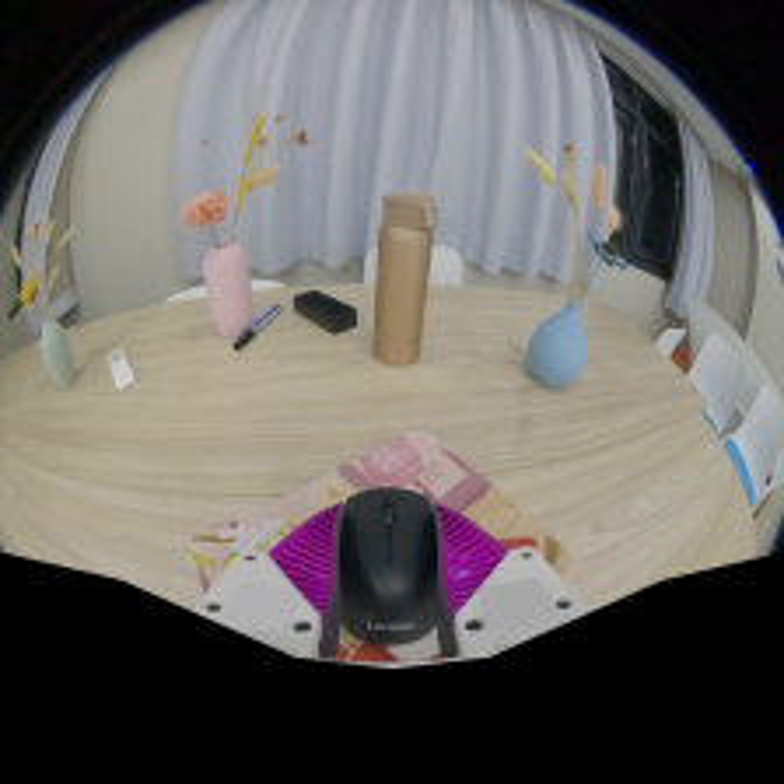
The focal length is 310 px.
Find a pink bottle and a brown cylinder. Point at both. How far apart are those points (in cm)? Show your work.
Pink bottle: pixel (225, 271), depth ≈ 35.7 cm
Brown cylinder: pixel (411, 218), depth ≈ 28.5 cm
Gap in the image plane ≈ 25.2 cm
Depth gap = 35.7 − 28.5 = 7.2 cm
Straight-line distance = √(gap in the image plane² + depth gap²) = √(25.2² + 7.2²) = 26.2 cm
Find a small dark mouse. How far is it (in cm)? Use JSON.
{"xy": [386, 586], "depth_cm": 9.9}
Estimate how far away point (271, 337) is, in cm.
43.8
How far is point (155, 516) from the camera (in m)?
0.195
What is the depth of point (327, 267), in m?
0.897
